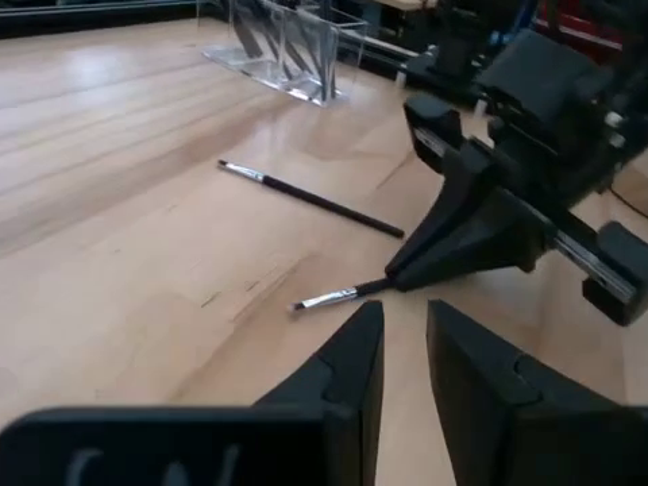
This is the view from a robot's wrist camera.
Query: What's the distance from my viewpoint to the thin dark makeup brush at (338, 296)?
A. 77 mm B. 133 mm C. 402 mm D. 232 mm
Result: D
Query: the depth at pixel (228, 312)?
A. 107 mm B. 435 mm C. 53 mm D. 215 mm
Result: D
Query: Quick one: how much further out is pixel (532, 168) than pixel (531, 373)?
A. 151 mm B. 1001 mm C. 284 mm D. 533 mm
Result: A
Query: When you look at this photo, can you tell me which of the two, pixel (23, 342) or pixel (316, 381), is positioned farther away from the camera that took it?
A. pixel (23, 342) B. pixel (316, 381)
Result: A
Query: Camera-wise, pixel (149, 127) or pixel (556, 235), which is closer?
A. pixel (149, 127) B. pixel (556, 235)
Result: B
